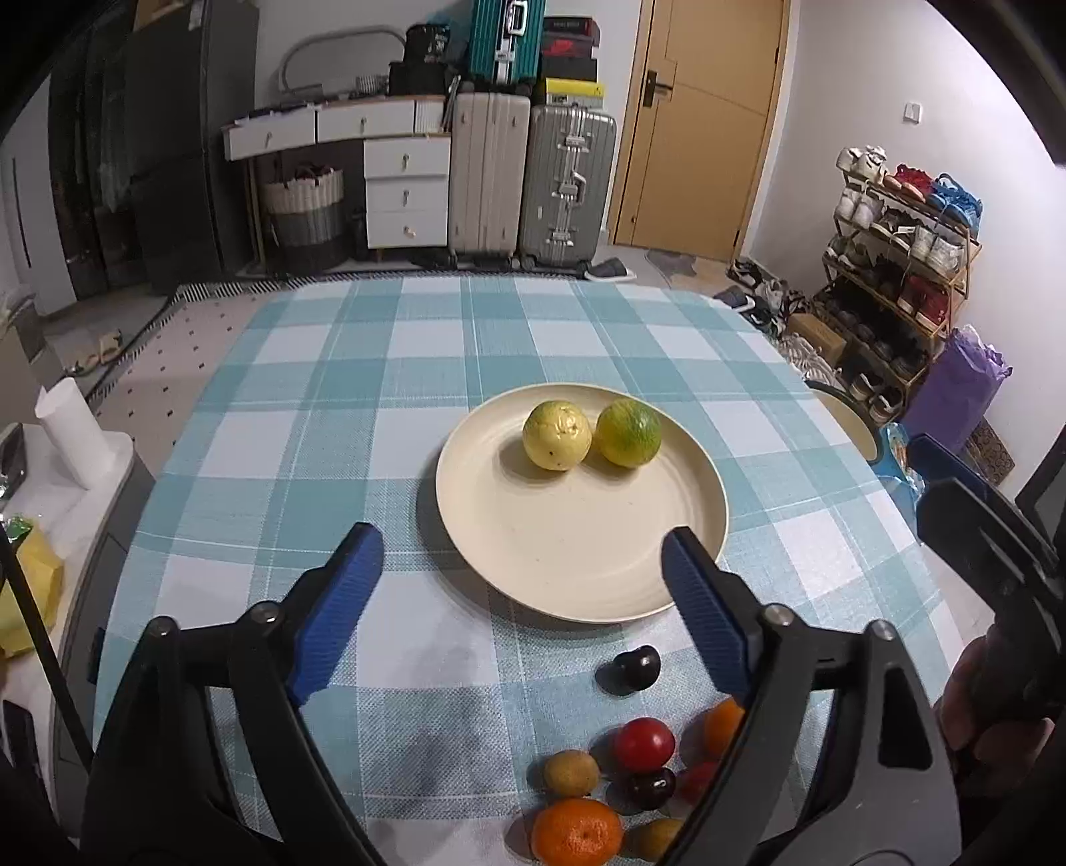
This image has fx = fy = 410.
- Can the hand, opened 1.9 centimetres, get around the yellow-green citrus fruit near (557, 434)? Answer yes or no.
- No
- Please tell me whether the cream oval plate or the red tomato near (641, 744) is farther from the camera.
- The cream oval plate
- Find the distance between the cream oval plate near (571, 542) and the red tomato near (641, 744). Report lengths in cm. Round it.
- 14 centimetres
